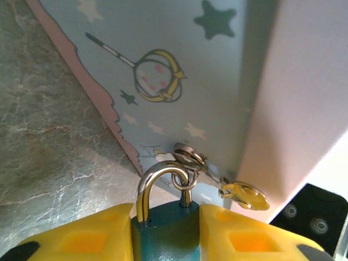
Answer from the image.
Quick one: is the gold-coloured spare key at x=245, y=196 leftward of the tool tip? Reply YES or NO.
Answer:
NO.
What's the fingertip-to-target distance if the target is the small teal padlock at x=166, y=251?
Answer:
0.6 inches.
